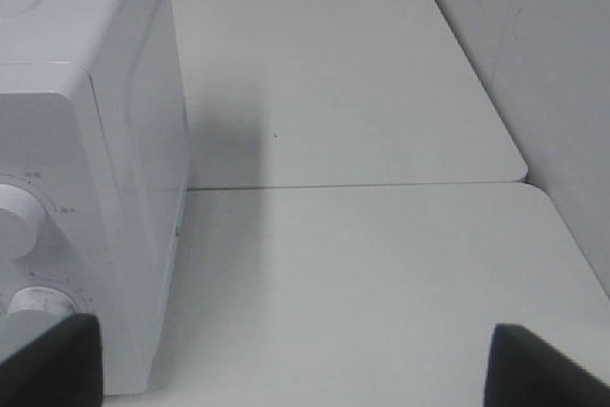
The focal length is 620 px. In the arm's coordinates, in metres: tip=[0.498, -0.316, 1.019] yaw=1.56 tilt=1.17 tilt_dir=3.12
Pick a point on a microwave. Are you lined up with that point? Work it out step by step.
Microwave: pixel (46, 128)
Where the gripper would land, going straight down: below the image
Error right in the image ~ -0.114 m
Error up in the image ~ 0.170 m
Image right, in the arm's axes = (cos(yaw), sin(yaw)) = (cos(1.56), sin(1.56)) = (0.011, 1.000)
Image up, in the arm's axes = (-sin(yaw), cos(yaw)) = (-1.000, 0.011)
Move = error right * image right + error up * image up = -0.114 * (0.011, 1.000) + 0.170 * (-1.000, 0.011) = (-0.171, -0.112) m
Goal = tip + move = (0.498, -0.316) + (-0.171, -0.112) = (0.327, -0.428) m
Length of the move = sqrt((-0.171)**2 + (-0.112)**2) = 0.204 m
Lined up (within 0.02 m)? 0.204 >= 0.02, so no
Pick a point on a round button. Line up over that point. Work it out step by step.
Round button: pixel (1, 220)
Where the gripper would land, going straight down: below the image
Error right in the image ~ -0.139 m
Error up in the image ~ 0.149 m
Image right, in the arm's axes = (cos(yaw), sin(yaw)) = (cos(1.56), sin(1.56)) = (0.011, 1.000)
Image up, in the arm's axes = (-sin(yaw), cos(yaw)) = (-1.000, 0.011)
Move = error right * image right + error up * image up = -0.139 * (0.011, 1.000) + 0.149 * (-1.000, 0.011) = (-0.151, -0.137) m
Goal = tip + move = (0.498, -0.316) + (-0.151, -0.137) = (0.347, -0.453) m
Length of the move = sqrt((-0.151)**2 + (-0.137)**2) = 0.204 m
Already lined up (within 0.02 m)? 0.204 >= 0.02, so no
